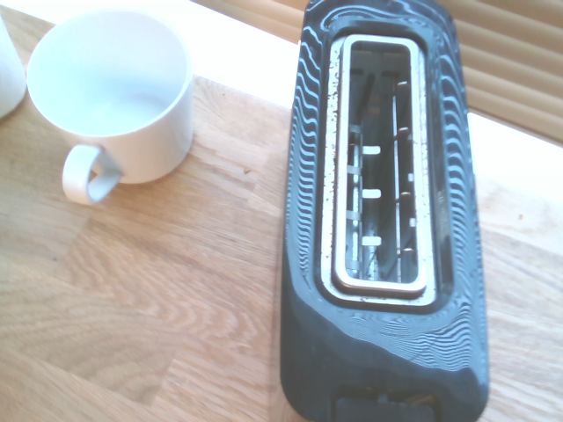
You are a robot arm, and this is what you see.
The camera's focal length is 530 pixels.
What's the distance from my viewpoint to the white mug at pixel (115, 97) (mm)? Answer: 423 mm
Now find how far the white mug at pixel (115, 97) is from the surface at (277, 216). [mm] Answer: 161 mm
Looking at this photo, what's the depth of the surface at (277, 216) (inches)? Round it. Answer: 16 in
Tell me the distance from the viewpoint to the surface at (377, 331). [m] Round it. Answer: 0.21 m
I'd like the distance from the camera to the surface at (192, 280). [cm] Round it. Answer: 37 cm
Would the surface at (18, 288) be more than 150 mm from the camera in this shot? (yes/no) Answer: Yes
